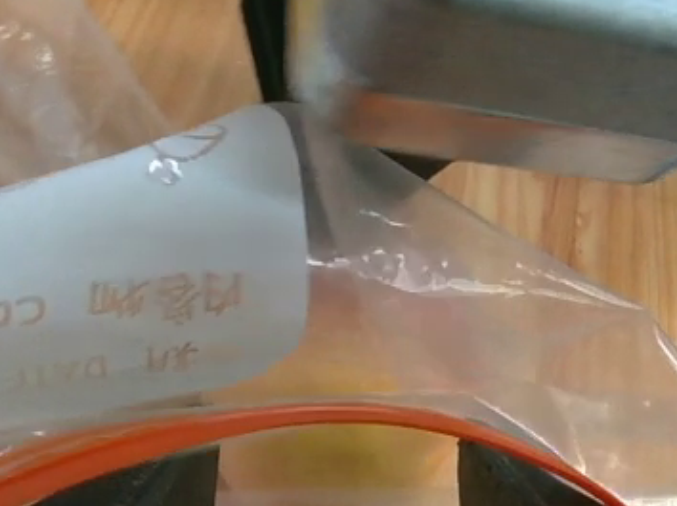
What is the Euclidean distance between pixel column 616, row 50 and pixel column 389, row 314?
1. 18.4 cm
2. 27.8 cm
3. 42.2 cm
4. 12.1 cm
1
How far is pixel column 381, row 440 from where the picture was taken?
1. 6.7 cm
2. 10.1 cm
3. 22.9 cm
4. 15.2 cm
3
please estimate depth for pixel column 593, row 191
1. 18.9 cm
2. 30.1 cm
2
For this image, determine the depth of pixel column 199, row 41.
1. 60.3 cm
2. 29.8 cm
2
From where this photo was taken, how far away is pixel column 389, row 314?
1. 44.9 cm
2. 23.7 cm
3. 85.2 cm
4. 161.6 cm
2
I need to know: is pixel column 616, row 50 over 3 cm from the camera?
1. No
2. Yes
2
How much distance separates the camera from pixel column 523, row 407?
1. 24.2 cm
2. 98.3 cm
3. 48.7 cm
1
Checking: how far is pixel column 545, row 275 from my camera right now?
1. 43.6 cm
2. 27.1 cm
2
